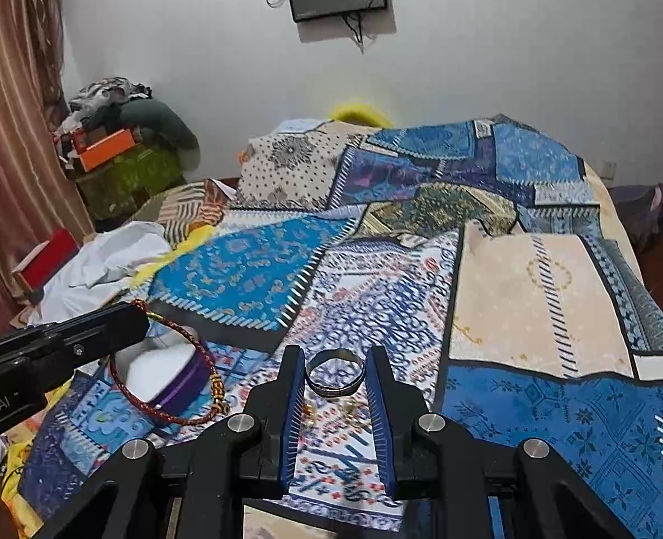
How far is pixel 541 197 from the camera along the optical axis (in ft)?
1.724

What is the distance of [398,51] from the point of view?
47.61 inches

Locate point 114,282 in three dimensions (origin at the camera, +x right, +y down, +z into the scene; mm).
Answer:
(-532, 31, 728)

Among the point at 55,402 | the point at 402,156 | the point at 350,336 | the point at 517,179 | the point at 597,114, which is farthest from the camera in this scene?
the point at 597,114

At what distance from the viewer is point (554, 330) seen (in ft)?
0.818

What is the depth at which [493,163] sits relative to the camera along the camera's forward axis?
2.103 feet

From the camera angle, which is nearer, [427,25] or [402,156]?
[402,156]

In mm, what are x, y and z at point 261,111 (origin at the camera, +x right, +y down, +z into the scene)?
(-333, -759, 1517)

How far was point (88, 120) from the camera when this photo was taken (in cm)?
127.2

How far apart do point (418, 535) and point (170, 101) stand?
1.990 meters

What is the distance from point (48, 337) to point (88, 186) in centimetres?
181.9

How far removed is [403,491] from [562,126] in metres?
1.652

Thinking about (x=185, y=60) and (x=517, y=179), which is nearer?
(x=517, y=179)

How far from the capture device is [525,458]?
0.197ft

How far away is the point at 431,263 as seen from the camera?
0.312m

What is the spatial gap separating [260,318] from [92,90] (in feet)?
5.801

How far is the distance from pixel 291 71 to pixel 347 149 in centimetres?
93.0

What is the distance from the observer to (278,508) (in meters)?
0.147

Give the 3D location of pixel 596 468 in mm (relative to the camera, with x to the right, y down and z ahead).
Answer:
(160, 119, 135)

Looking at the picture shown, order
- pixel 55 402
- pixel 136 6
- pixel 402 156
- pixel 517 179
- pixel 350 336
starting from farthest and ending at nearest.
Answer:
pixel 136 6 → pixel 402 156 → pixel 517 179 → pixel 55 402 → pixel 350 336

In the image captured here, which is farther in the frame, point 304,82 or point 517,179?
point 304,82

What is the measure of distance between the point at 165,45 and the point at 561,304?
1938 mm

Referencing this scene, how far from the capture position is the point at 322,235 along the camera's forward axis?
499 mm
